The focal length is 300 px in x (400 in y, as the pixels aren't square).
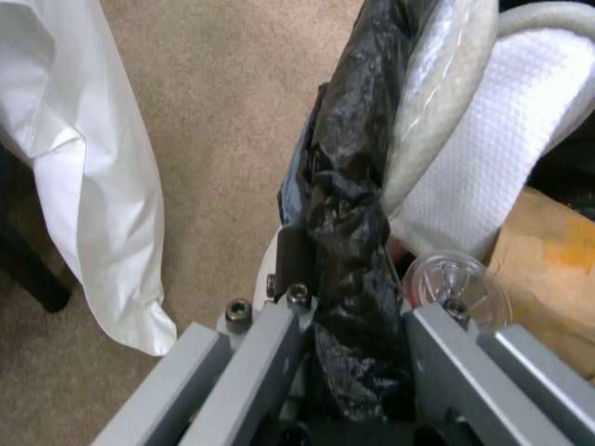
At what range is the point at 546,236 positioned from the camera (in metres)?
0.169

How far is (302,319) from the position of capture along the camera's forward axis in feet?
0.302

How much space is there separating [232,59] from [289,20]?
0.177 m

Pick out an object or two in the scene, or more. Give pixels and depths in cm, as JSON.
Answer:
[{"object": "white tissue", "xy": [502, 143], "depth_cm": 15.9}, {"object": "black bag", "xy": [346, 248], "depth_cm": 9.0}, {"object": "brown paper bag", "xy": [551, 272], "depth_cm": 16.1}]

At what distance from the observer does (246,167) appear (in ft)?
1.660

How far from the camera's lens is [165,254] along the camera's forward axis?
0.419 metres

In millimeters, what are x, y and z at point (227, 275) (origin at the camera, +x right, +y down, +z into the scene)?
(-97, 58, 429)

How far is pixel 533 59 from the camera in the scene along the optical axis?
0.456ft

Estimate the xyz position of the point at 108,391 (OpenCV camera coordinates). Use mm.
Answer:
(-212, 145, 340)

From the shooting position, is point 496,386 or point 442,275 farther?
point 442,275

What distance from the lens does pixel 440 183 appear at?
18.1 centimetres

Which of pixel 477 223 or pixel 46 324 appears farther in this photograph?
pixel 46 324

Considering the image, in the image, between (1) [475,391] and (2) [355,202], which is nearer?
(1) [475,391]

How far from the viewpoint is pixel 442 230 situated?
0.190 meters

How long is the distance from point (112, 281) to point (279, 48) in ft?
1.613

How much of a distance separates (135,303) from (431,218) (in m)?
0.303

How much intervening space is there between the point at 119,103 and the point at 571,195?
33.4 centimetres

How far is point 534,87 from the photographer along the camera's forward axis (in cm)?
14.3
